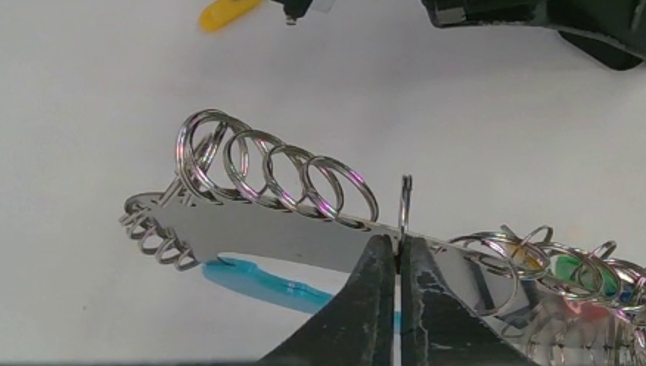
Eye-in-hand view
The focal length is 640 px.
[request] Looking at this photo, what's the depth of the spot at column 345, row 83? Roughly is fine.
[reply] 14 in
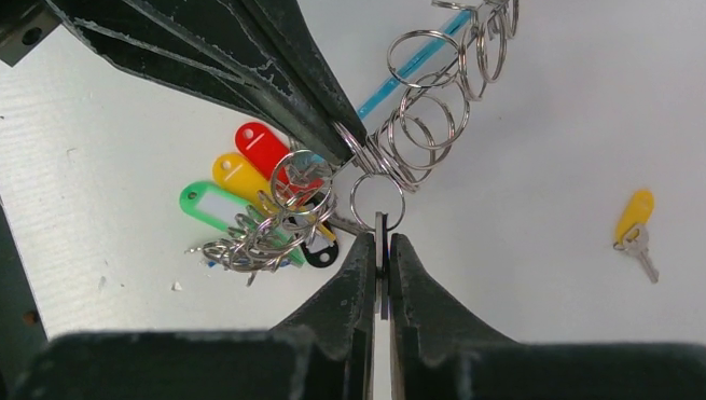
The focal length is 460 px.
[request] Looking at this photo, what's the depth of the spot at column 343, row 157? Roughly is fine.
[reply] 6 in
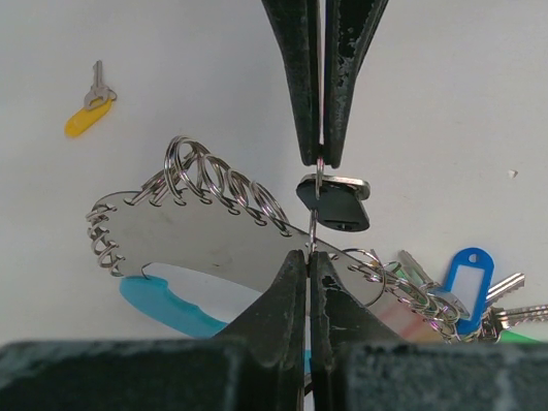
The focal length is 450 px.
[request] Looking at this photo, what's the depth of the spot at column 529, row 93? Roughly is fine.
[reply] 10 in
